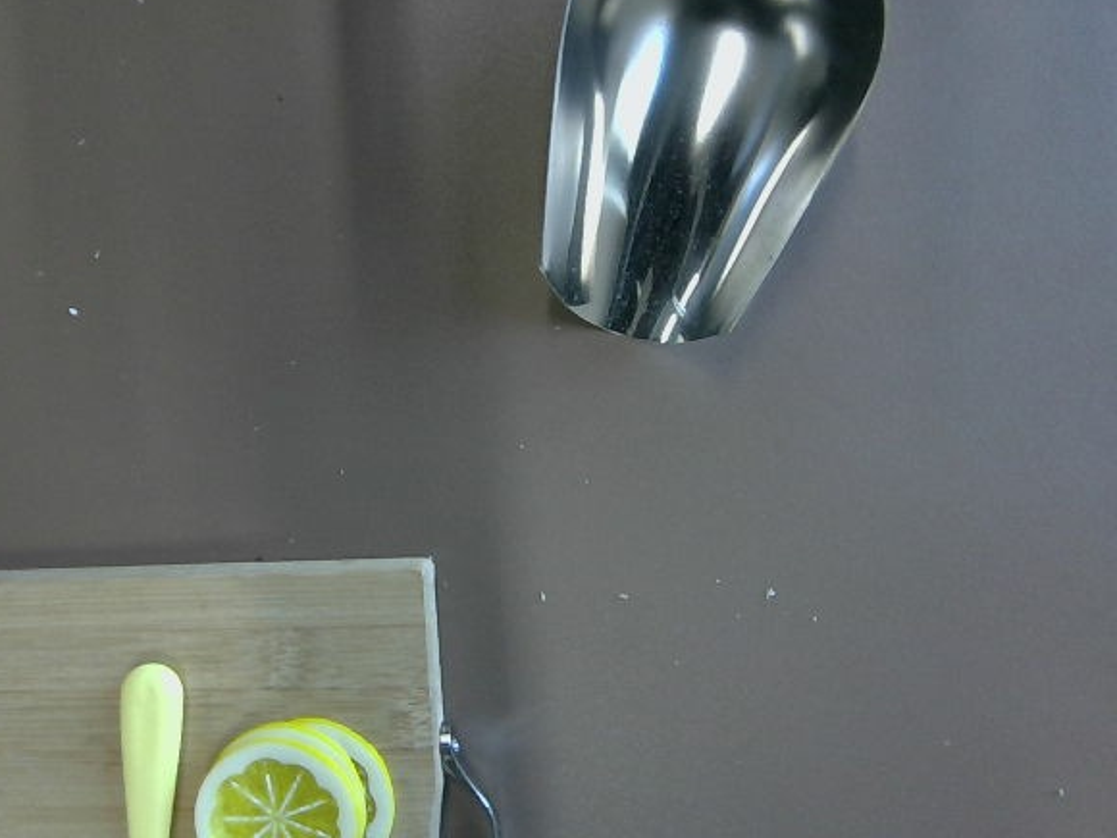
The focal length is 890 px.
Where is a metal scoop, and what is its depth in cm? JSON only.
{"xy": [715, 126], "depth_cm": 28.9}
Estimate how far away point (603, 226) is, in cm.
29.8
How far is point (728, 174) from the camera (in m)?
0.289
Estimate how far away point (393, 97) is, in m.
0.324
